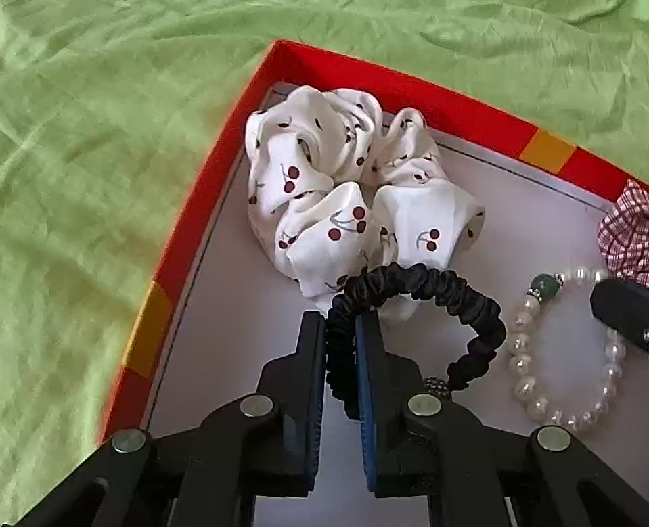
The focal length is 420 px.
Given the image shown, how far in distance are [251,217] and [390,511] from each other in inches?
4.27

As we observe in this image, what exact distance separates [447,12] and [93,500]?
1.034 feet

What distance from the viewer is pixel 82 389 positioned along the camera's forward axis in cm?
11.2

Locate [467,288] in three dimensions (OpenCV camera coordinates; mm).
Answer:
(42, 8, 119)

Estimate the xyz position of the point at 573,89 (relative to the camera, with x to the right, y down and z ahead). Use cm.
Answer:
(18.1, -12.2, 24.4)

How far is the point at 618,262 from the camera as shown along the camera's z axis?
0.160 m

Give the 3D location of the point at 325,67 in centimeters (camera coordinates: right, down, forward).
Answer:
(0.0, -8.2, 16.2)

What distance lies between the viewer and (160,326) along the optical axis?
0.115 m

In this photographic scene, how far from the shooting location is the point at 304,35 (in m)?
0.200

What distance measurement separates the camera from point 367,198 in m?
0.135

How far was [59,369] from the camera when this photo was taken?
113 mm

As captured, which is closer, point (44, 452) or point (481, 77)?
point (44, 452)

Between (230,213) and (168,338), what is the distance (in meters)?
0.051

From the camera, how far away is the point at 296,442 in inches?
3.05

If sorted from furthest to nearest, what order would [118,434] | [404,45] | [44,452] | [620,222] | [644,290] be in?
[404,45] > [620,222] > [644,290] > [44,452] > [118,434]

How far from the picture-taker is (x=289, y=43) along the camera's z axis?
15.5 centimetres

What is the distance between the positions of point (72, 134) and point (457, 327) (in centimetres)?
17.4

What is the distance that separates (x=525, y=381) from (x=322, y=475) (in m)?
0.080

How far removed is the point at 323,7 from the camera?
22.3 cm

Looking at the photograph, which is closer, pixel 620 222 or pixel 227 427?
pixel 227 427

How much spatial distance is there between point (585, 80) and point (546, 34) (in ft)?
0.170

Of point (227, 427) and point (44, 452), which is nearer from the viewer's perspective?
point (227, 427)

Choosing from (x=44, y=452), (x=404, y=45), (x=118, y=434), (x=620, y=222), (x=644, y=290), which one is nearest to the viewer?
(x=118, y=434)
